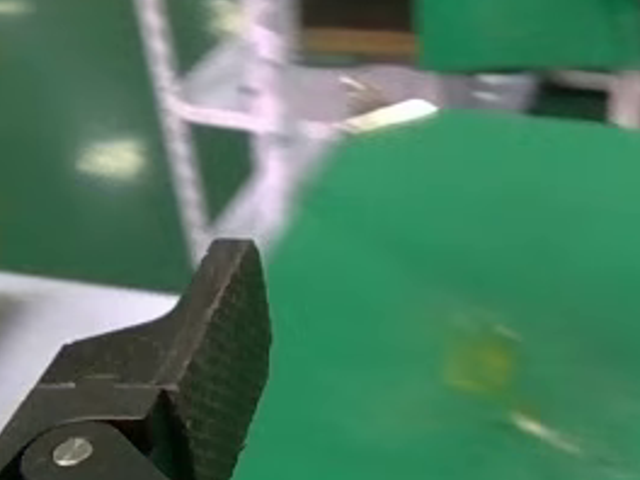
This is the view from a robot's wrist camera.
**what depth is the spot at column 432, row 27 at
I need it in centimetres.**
about 145.6 cm

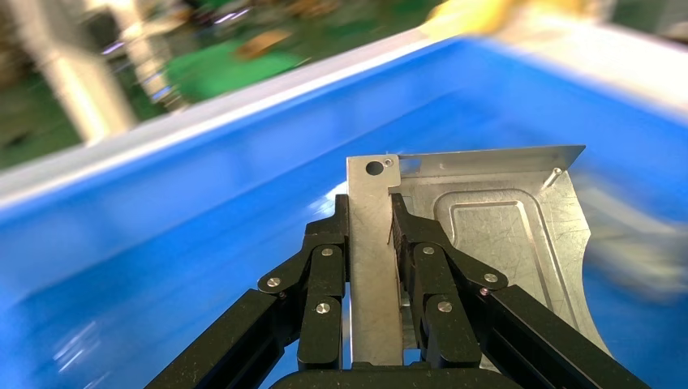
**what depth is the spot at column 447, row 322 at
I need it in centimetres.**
about 9.1 cm

